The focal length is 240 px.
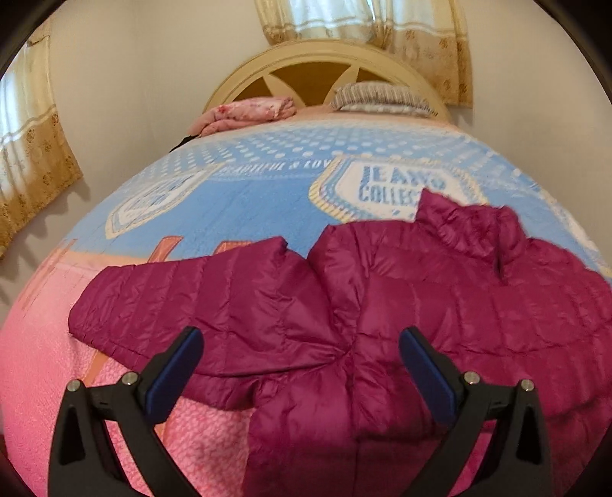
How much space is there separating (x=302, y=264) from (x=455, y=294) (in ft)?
0.47

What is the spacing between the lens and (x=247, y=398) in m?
0.14

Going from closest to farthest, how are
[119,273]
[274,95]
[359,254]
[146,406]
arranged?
1. [146,406]
2. [359,254]
3. [119,273]
4. [274,95]

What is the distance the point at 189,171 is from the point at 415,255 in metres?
0.64

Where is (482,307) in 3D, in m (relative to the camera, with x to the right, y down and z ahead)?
(0.165, 0.042, 0.160)

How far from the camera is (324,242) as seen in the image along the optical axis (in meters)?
0.23

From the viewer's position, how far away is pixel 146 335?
190 millimetres

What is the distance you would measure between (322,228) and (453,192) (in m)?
0.28

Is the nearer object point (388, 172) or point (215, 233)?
point (215, 233)

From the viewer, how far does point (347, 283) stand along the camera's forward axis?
196 mm

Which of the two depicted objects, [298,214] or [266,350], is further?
[298,214]

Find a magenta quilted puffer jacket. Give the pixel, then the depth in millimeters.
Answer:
(382, 306), 174 millimeters

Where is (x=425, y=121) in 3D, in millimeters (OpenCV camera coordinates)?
(632, -696, 894)

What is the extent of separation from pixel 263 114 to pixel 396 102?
2.483 ft

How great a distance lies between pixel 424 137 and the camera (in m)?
0.66

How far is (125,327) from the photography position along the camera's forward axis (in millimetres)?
200

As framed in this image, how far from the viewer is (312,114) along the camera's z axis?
1.15 metres

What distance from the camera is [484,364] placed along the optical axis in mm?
128
